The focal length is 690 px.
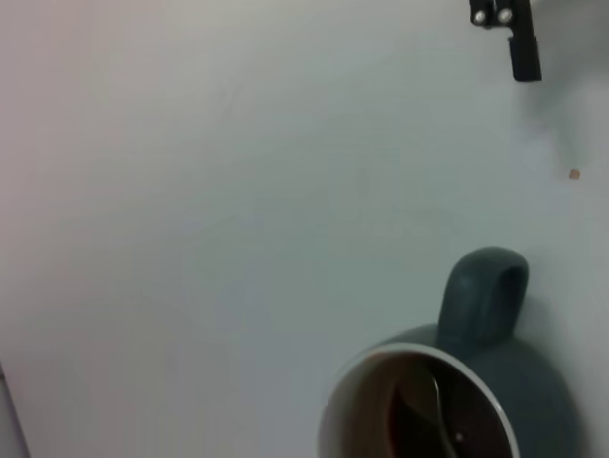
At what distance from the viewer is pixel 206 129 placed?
41.9cm

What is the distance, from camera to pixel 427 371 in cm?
30.6

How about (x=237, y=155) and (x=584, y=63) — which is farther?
(x=237, y=155)

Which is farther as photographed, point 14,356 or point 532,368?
point 14,356

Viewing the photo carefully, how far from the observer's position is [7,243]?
50.5 cm

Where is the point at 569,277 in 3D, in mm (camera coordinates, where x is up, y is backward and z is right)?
(-21, -301, 116)

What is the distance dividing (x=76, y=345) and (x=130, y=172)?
0.119m

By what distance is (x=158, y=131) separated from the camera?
439mm

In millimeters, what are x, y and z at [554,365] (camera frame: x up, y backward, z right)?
(-59, -300, 109)

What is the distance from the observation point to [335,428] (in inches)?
10.89

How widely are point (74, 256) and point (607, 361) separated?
33.4 centimetres

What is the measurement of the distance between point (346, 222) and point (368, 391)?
103 mm

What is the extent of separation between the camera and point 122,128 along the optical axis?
17.95 inches

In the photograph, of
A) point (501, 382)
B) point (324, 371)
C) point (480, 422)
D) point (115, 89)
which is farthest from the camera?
point (115, 89)

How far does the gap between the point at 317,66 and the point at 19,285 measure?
0.875ft

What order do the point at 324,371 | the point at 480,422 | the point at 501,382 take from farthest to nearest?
the point at 324,371, the point at 480,422, the point at 501,382

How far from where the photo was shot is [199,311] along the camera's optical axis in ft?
1.344

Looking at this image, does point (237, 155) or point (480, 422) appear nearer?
point (480, 422)

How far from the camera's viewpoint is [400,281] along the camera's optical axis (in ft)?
1.129

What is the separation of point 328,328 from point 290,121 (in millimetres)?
117

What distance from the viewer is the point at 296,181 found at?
0.382 m

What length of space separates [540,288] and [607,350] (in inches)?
1.47

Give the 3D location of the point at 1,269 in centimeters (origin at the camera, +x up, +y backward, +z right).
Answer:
(-2.9, -50.5, -21.6)
